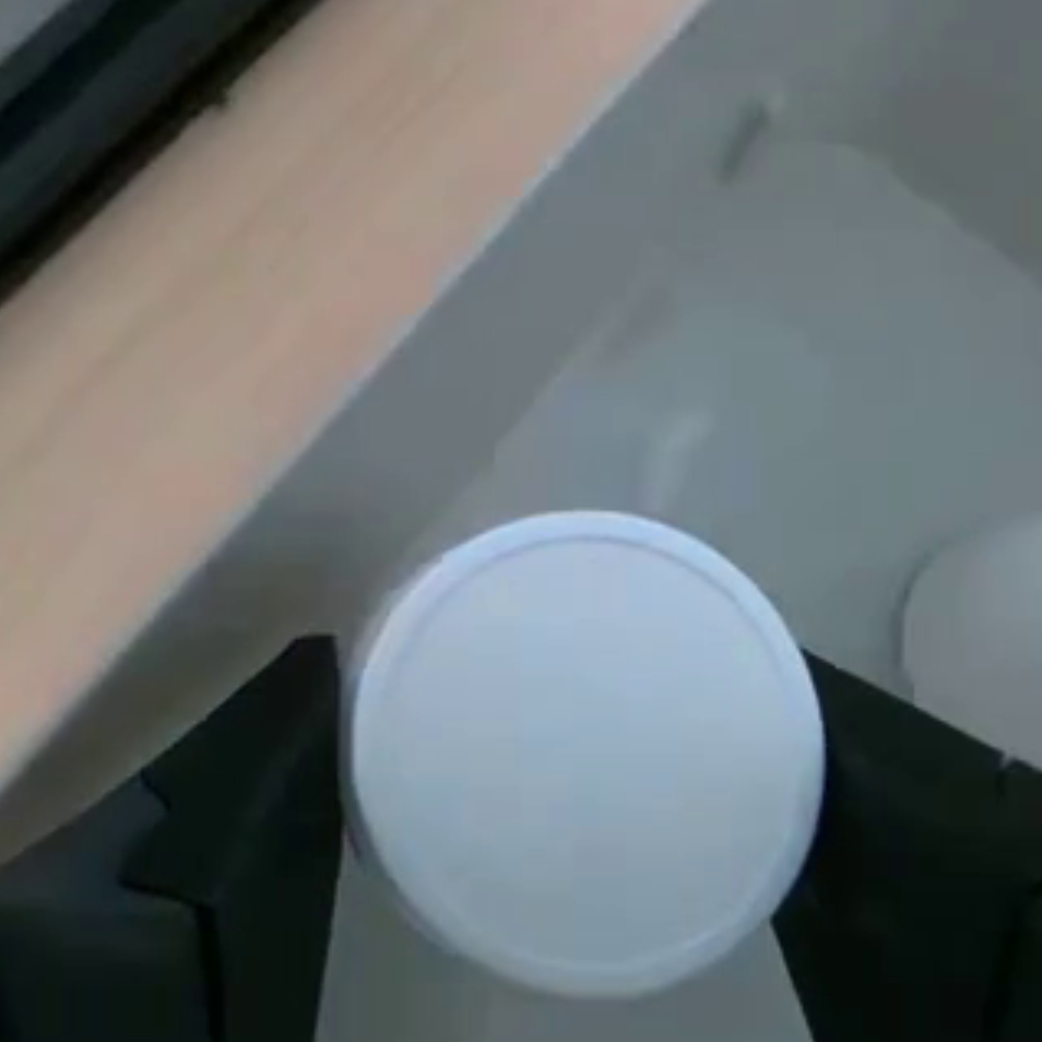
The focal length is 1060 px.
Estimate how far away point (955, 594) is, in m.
0.16
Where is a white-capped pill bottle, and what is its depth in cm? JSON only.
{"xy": [588, 748], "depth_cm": 7.7}
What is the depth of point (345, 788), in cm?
8.1
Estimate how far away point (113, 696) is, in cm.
10.3
